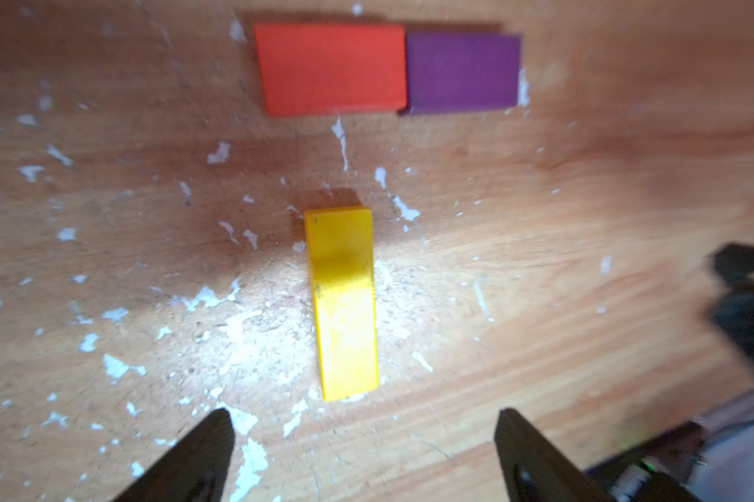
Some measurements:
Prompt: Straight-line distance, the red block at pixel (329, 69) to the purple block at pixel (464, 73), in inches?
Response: Approximately 2.4 inches

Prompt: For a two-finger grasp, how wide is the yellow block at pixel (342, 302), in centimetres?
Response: Approximately 3.0 centimetres

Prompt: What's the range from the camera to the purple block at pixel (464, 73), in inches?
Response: Approximately 5.3 inches

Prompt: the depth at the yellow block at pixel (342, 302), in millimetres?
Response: Approximately 141 millimetres

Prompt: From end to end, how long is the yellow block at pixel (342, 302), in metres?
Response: Approximately 0.091 metres

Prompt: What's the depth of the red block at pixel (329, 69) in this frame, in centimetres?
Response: Approximately 11.8 centimetres

